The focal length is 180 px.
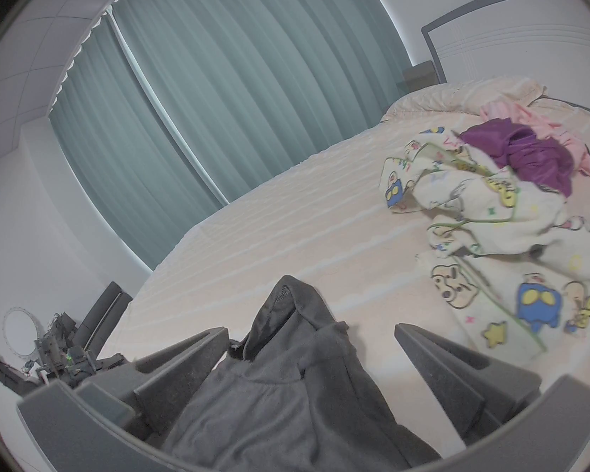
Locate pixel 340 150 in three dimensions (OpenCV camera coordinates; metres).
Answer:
(0.201, -0.391, 0.773)

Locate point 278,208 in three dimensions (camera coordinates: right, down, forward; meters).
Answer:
(-0.050, -0.083, 0.557)

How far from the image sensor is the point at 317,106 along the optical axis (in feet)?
3.600

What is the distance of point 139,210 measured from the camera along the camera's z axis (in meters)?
1.577

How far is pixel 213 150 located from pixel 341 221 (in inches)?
52.73

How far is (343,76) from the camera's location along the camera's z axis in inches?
38.47

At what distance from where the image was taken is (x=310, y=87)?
1027mm

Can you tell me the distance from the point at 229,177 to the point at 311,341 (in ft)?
4.799

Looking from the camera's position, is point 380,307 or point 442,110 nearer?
point 380,307

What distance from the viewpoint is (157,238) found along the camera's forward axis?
1.781m

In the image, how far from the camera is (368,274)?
8.02 inches

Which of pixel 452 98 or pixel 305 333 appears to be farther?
pixel 452 98

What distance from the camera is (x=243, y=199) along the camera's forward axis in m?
1.036

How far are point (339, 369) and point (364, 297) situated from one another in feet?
0.283

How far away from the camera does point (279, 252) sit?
1.145ft

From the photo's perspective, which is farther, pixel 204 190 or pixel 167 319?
pixel 204 190

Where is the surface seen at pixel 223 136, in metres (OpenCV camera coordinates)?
(-0.534, -0.730, 1.212)

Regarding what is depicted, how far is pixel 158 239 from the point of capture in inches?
70.51

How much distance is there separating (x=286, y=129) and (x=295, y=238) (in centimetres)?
112.2

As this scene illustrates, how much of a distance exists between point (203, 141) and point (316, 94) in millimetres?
883

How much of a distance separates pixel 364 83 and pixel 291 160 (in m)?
0.775

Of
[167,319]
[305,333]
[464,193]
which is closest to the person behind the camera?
[464,193]

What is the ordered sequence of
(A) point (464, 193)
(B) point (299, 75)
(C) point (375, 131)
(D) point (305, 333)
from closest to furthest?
(A) point (464, 193)
(D) point (305, 333)
(C) point (375, 131)
(B) point (299, 75)
